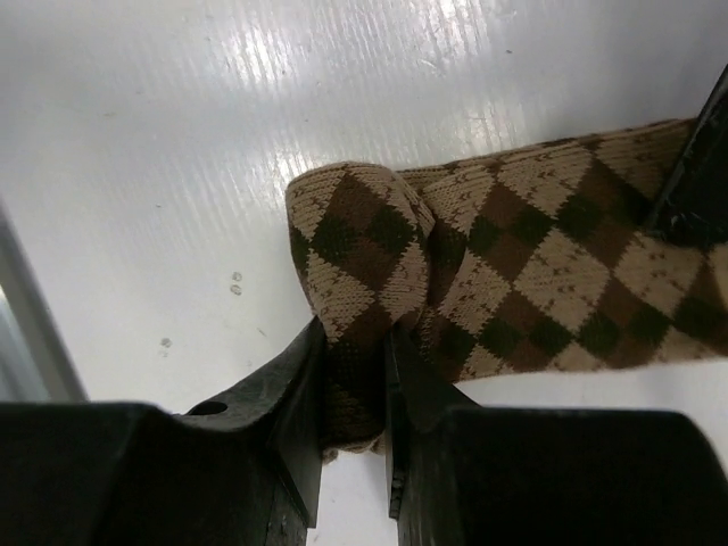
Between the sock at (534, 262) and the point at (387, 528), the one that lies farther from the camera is the sock at (534, 262).
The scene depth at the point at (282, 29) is fifteen centimetres.
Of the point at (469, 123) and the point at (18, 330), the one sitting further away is the point at (18, 330).
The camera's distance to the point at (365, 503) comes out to eighteen centimetres.
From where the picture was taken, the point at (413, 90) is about fifteen centimetres away.
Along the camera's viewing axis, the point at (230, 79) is sixteen centimetres out.
